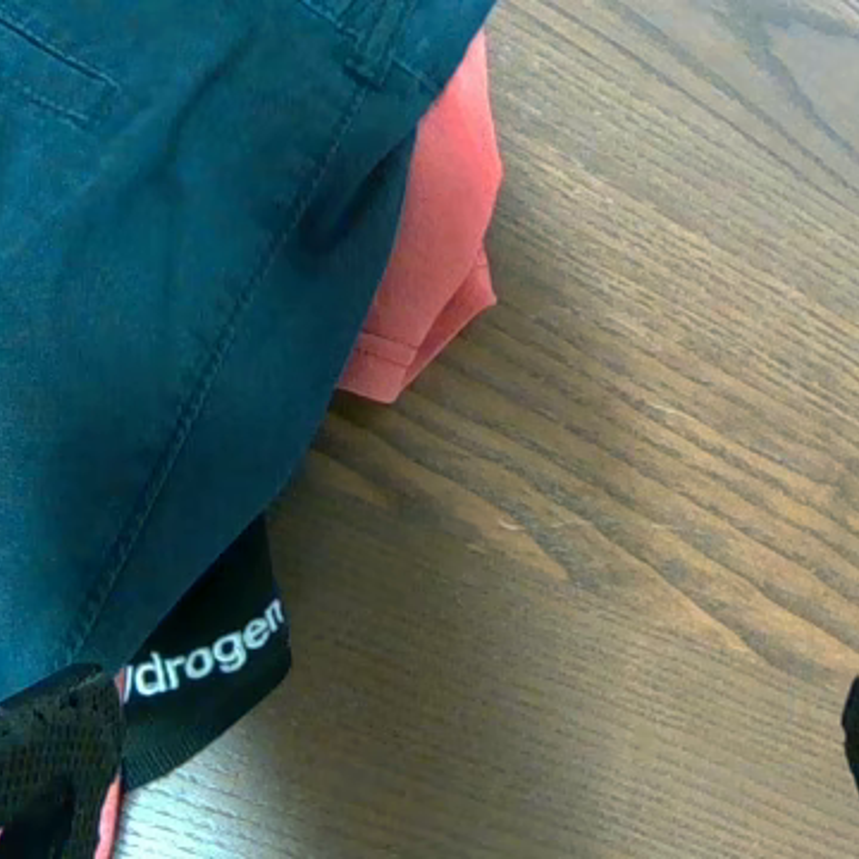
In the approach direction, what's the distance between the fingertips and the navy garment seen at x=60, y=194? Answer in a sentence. Looking down the gripper's axis, the fingertips are behind the navy garment seen at x=60, y=194 by 11.2 cm.
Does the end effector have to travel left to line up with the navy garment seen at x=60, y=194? yes
